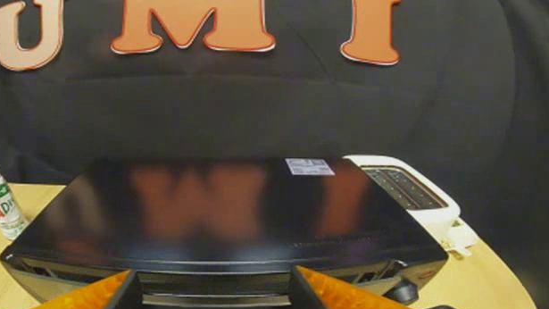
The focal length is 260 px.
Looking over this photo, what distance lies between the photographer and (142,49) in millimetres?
560

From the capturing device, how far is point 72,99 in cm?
56.6

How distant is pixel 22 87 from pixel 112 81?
0.36m

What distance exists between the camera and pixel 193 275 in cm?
13.4

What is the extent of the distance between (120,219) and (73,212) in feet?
0.17

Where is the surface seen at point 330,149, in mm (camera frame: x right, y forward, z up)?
(167, 716, 21)

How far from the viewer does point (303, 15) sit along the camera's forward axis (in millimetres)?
566

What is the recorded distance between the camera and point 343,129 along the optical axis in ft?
2.29

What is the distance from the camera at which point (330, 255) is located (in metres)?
0.17

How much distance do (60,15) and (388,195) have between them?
33.72 inches

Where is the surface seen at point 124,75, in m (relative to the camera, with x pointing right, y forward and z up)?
(-0.375, 0.578, 0.235)

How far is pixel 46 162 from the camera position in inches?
24.50

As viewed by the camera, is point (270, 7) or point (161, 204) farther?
point (270, 7)

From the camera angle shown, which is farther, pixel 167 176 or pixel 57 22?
pixel 57 22

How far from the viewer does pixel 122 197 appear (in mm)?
201

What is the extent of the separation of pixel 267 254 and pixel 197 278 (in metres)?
0.05

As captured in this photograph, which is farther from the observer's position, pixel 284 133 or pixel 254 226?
pixel 284 133
